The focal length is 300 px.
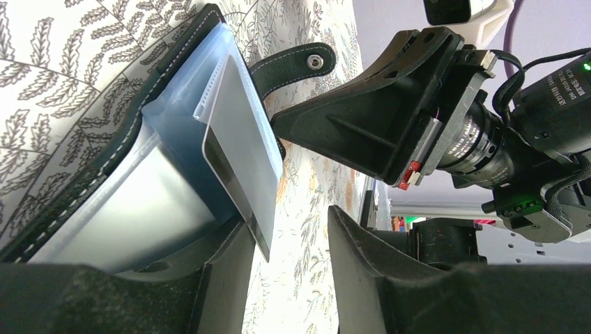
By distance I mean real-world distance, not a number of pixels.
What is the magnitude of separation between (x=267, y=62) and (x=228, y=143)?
74 mm

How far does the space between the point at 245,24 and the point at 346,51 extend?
0.257 meters

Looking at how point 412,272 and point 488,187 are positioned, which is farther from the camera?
point 488,187

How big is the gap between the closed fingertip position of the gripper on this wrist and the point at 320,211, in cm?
14.5

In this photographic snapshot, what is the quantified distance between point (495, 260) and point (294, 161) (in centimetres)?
30.3

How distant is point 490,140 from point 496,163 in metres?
0.025

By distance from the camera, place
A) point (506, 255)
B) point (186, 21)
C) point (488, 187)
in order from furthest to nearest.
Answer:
1. point (506, 255)
2. point (488, 187)
3. point (186, 21)

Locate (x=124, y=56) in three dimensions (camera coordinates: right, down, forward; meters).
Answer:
(-0.059, -0.039, 0.101)

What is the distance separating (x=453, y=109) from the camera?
18.3cm

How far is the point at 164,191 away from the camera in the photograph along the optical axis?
10.4cm

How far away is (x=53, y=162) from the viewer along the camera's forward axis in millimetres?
81

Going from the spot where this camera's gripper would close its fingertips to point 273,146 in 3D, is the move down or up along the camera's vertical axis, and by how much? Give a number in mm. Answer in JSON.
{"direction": "up", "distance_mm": 33}

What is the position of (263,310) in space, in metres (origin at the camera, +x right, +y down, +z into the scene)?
(-0.021, 0.087, 0.184)

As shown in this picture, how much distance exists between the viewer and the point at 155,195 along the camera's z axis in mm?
101

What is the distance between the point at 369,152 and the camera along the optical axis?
0.652 ft

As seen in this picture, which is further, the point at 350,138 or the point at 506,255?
the point at 506,255

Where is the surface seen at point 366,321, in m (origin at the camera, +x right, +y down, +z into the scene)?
(0.016, 0.035, 0.068)

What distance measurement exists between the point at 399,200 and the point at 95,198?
0.782 metres

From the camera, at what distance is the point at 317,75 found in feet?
0.591

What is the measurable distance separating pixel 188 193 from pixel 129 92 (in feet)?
0.133

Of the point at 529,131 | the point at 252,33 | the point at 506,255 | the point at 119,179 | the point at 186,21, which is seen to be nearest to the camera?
the point at 119,179

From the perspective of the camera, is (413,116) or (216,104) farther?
(413,116)

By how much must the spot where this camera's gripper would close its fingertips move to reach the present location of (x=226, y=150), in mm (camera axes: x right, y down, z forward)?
(-24, -26, -37)

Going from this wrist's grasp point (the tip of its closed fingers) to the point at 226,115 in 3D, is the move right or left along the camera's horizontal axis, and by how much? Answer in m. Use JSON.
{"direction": "left", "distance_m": 0.025}

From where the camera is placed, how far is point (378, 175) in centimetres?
19.6

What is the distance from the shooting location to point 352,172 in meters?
0.425

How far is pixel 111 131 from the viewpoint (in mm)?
96
